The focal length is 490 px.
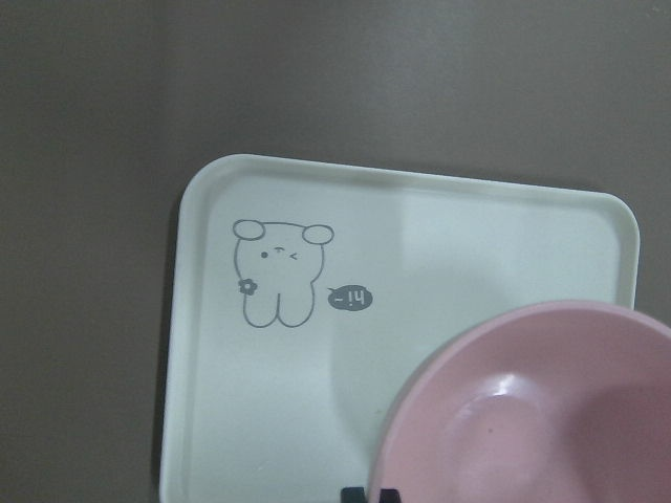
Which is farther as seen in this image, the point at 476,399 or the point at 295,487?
the point at 295,487

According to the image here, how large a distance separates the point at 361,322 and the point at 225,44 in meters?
0.182

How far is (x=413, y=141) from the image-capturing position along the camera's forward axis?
308 millimetres

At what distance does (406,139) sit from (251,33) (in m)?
0.111

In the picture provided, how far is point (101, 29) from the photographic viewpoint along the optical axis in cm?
26.0

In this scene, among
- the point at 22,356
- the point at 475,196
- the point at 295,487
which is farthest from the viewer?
the point at 475,196

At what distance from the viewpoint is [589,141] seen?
0.342 m

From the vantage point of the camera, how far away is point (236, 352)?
0.285m

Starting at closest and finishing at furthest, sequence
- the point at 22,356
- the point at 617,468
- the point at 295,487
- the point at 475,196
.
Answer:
the point at 617,468 < the point at 22,356 < the point at 295,487 < the point at 475,196

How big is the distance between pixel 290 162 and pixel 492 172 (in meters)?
0.136

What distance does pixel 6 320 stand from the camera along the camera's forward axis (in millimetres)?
255

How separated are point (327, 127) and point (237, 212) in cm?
7.5

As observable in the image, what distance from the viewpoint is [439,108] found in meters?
0.312

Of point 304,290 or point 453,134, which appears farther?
point 453,134

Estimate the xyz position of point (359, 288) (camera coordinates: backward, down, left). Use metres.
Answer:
(-0.303, 0.021, -0.014)

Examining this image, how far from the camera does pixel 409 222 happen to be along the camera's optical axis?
309 millimetres

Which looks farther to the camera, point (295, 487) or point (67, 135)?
point (295, 487)

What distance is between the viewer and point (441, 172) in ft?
1.030

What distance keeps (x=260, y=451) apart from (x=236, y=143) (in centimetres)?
18.2

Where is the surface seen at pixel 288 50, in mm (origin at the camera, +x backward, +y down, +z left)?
(-286, -119, 28)

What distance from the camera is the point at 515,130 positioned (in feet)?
1.071

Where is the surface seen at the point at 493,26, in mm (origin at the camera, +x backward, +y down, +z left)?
(-319, -149, -103)

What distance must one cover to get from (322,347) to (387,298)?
0.051m
